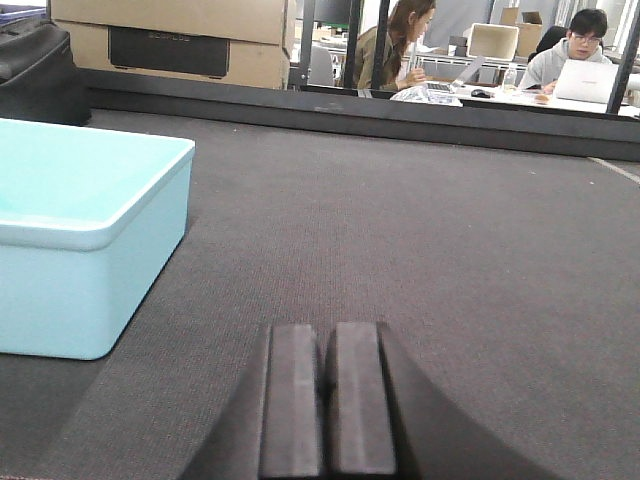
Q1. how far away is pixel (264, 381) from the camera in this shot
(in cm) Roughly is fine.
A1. 9 cm

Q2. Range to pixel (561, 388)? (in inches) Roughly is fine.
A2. 14 in

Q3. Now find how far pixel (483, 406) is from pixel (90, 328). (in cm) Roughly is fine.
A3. 26 cm

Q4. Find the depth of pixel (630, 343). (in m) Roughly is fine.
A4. 0.41 m

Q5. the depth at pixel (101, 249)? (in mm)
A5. 303 mm

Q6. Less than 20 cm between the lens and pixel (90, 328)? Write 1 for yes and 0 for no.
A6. 0

